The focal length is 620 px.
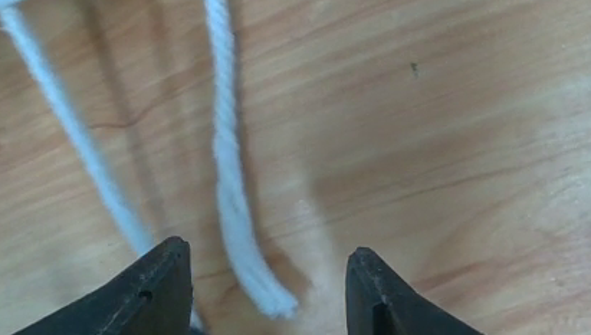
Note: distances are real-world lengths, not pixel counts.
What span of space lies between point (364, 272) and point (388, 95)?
7.9cm

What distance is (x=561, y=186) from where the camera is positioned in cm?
17.2

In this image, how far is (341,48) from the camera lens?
0.187 m

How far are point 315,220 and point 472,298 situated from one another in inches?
2.07

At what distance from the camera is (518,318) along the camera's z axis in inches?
7.03

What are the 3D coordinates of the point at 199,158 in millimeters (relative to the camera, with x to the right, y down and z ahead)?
(-32, -3, 205)

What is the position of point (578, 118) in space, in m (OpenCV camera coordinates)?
(0.077, -0.013, 0.169)

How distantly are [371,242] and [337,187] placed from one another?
0.065 ft

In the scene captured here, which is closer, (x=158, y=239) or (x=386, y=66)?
(x=386, y=66)

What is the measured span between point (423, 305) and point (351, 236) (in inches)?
3.60

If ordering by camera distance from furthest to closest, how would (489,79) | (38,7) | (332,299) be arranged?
(38,7) → (332,299) → (489,79)

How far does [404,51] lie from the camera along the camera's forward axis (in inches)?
7.14

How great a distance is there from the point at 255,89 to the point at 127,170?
5.5cm

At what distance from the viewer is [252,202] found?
0.201 m

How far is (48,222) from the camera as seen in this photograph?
0.745 ft

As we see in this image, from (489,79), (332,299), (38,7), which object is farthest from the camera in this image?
(38,7)

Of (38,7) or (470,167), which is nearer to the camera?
(470,167)

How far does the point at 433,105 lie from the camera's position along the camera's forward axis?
180 millimetres

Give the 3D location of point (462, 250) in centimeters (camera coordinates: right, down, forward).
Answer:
(4.9, 2.5, 18.2)

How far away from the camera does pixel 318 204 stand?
194 mm

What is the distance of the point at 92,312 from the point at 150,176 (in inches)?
4.56

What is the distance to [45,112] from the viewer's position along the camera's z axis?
0.223 m

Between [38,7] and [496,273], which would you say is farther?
[38,7]
